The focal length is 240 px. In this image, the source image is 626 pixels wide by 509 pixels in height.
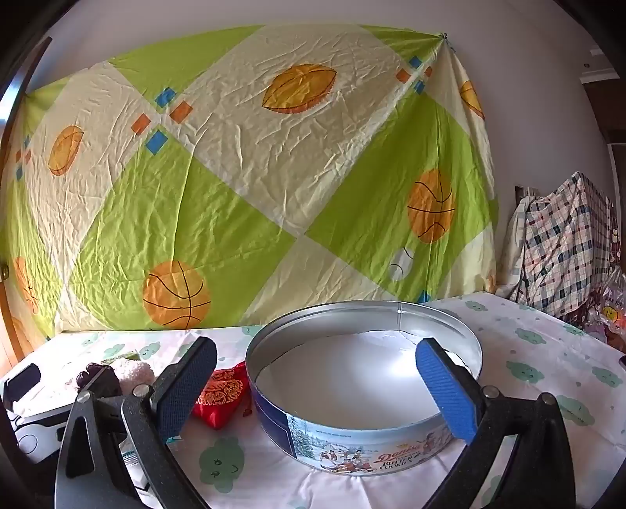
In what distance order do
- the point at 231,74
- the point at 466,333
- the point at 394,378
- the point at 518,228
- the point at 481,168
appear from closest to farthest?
the point at 466,333
the point at 394,378
the point at 231,74
the point at 481,168
the point at 518,228

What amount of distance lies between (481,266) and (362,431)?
0.53 metres

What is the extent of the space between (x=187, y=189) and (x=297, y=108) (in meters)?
0.25

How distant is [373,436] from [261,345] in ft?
0.64

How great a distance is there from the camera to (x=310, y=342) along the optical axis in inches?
14.72

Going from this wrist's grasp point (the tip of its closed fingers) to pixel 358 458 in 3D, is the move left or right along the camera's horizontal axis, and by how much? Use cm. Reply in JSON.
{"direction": "right", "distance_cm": 3.1}

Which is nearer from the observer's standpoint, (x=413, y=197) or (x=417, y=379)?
(x=417, y=379)

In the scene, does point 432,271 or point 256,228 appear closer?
point 256,228

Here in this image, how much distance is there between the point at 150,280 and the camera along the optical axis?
379mm

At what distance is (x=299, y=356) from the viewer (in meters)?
0.34

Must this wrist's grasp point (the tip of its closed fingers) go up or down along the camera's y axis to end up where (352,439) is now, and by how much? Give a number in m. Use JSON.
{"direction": "down", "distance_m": 0.077}

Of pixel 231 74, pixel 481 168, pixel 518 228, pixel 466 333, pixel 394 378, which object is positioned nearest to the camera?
pixel 466 333

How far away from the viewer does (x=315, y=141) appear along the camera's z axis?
1.284 feet

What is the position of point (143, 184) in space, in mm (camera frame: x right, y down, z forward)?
(-317, -157, 337)

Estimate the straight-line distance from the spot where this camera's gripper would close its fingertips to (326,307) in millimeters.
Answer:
250

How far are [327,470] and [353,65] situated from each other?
0.65 meters

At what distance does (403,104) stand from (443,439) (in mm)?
563

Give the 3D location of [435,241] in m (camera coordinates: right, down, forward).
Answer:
(0.270, -0.063, 0.493)

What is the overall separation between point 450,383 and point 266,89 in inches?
19.35

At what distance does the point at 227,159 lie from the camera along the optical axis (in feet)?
1.20

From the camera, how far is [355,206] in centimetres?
44.7

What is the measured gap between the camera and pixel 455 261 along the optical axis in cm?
51.0

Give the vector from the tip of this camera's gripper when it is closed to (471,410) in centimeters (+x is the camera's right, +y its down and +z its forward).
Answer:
(4.8, 0.8, -7.4)

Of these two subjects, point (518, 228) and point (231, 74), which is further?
point (518, 228)

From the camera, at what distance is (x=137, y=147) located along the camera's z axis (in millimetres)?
318

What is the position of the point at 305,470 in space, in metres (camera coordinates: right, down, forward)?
(-0.009, 0.172, 0.153)

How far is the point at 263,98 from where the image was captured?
0.35 metres
